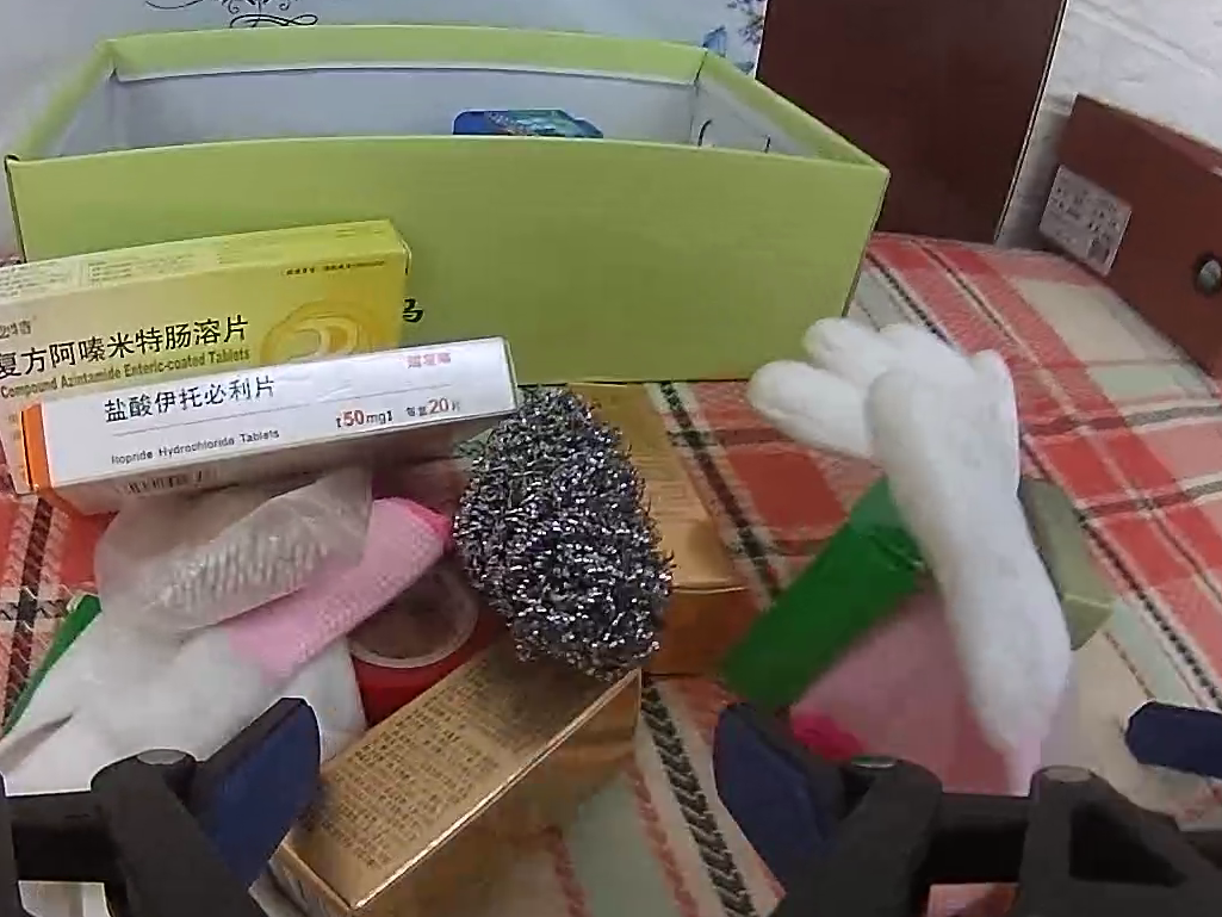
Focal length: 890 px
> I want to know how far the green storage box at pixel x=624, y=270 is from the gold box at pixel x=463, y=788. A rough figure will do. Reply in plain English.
Approximately 183 millimetres.
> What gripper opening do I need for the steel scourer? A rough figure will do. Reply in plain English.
I'd put it at 41 millimetres.
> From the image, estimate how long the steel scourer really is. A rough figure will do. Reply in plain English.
Looks like 58 millimetres.
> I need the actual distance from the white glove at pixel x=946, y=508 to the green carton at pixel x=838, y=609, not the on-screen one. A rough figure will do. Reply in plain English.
About 39 millimetres apart.
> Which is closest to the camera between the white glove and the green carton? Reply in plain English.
Looks like the white glove.
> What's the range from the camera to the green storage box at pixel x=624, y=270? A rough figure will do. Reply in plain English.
The green storage box at pixel x=624, y=270 sits about 277 millimetres away.
